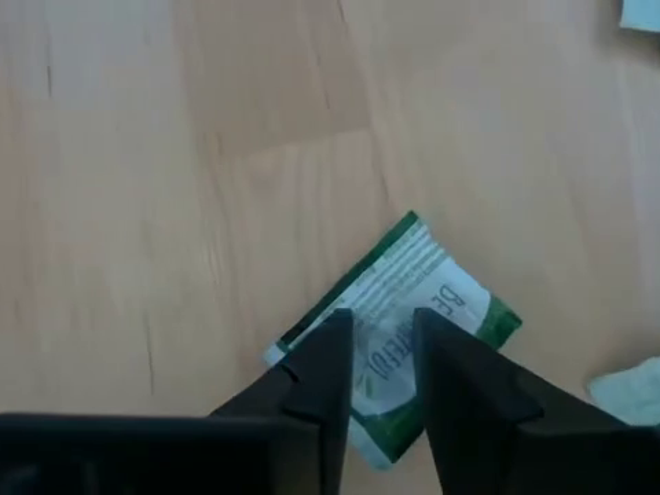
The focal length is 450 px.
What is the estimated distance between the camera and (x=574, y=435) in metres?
0.045

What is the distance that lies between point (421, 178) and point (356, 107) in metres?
0.026

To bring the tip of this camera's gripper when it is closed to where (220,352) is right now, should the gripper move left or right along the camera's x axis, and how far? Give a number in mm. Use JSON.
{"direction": "left", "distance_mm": 37}

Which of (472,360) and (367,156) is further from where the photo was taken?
(367,156)

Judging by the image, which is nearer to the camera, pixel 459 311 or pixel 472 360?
pixel 472 360

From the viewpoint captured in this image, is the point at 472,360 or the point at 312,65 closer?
the point at 472,360

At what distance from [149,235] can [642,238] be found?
0.421ft

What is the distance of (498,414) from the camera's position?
6.0 centimetres

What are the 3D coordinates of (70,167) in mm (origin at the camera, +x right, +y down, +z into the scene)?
(-69, -22, 118)

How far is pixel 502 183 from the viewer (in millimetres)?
117

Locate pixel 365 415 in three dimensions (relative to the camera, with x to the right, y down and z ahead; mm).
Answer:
(8, 40, 105)

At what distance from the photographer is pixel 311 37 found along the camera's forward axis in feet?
0.408

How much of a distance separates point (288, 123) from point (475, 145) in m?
0.050

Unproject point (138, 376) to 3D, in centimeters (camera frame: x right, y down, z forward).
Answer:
(-4.8, 3.2, 10.9)

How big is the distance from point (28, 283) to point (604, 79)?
0.536 ft

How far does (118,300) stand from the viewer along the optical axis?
11.3cm

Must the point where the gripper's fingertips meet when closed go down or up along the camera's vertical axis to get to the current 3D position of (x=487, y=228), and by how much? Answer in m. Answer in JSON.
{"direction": "up", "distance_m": 0.025}

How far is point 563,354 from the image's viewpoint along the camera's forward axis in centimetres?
11.0

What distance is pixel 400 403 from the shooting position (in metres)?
0.105

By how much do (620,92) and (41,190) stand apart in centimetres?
15.9

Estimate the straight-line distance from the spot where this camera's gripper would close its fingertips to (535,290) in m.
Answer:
0.044

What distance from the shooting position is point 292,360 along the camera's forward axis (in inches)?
2.97

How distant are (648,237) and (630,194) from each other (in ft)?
0.039

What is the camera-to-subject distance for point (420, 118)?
12.0 centimetres

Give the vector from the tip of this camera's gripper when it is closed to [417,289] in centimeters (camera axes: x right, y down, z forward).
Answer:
(1.2, -1.0, 0.1)
